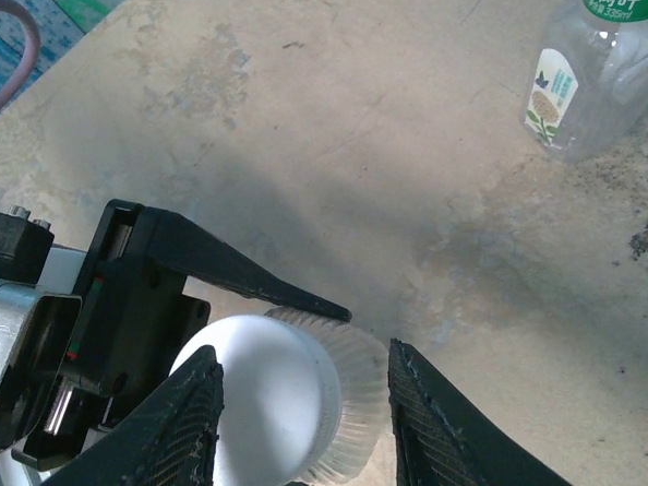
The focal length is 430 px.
1. Estimate the gripper-frame move that brings the fingertips to the slim bottle near (x=588, y=84).
A) left 15.5 centimeters, up 3.2 centimeters and forward 17.3 centimeters
B) left 15.5 centimeters, down 3.2 centimeters and forward 17.3 centimeters
C) right 15.5 centimeters, down 3.2 centimeters and forward 17.3 centimeters
D) right 15.5 centimeters, up 3.2 centimeters and forward 17.3 centimeters
D
2. Estimate the gripper-frame move that brings the fingertips to the white cap near (x=280, y=415). Answer in centimetres.
left 0.6 centimeters, down 1.2 centimeters and back 0.4 centimeters
3. Estimate the gripper-frame move that brings the fingertips to the label near (x=554, y=87).
A) right 14.8 centimeters, down 2.7 centimeters and forward 19.3 centimeters
B) right 14.8 centimeters, up 2.7 centimeters and forward 19.3 centimeters
C) left 14.8 centimeters, up 2.7 centimeters and forward 19.3 centimeters
D) left 14.8 centimeters, down 2.7 centimeters and forward 19.3 centimeters
B
